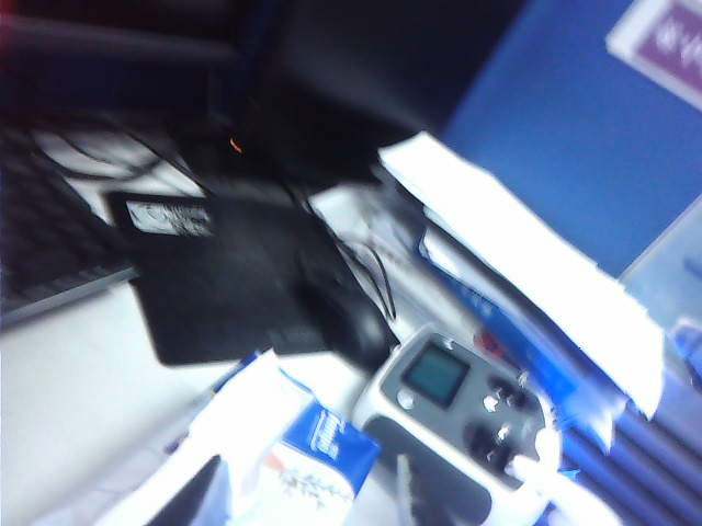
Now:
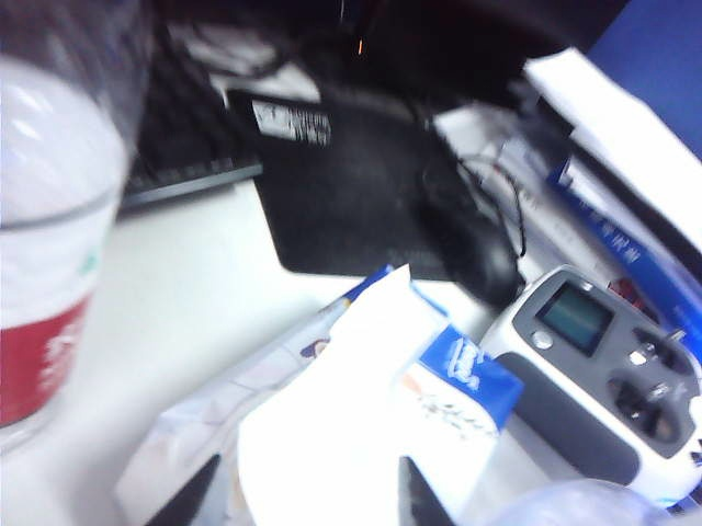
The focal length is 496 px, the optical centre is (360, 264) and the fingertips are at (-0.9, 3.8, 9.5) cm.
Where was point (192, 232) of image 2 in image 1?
[66, 342]
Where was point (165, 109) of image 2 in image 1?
[31, 228]
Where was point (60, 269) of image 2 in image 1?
out of view
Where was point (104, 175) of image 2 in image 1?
out of view
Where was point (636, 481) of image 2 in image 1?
[490, 517]
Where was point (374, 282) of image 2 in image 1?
[241, 369]
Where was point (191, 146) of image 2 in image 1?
[59, 260]
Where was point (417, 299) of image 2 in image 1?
[283, 380]
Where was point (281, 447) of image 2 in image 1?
out of view
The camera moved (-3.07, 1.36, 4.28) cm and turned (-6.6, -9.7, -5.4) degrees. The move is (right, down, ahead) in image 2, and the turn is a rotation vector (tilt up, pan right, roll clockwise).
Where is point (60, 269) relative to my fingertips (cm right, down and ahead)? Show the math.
In image 1: out of view, so can't triangulate
Depth by eye ≈ 12.3 cm
Right of the camera = (x - centre x) * depth / focal length = (60 - 360) * 12.3 / 496 = -7.4 cm
Down from the camera = (y - centre y) * depth / focal length = (269 - 264) * 12.3 / 496 = 0.1 cm
From the fingertips = (right, down, depth) - fingertips = (-7.4, 0.1, 12.3) - (-0.9, 3.8, 9.5) = (-6.5, -3.7, 2.8) cm
Is that point where the fingertips would close? no
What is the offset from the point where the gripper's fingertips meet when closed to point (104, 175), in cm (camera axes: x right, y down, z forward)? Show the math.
In image 1: out of view, so can't triangulate
Depth by eye ≈ 11.9 cm
Right of the camera = (x - centre x) * depth / focal length = (104 - 360) * 11.9 / 496 = -6.1 cm
Down from the camera = (y - centre y) * depth / focal length = (175 - 264) * 11.9 / 496 = -2.1 cm
From the fingertips = (right, down, depth) - fingertips = (-6.1, -2.1, 11.9) - (-0.9, 3.8, 9.5) = (-5.2, -5.9, 2.4) cm
Is that point where the fingertips would close? no
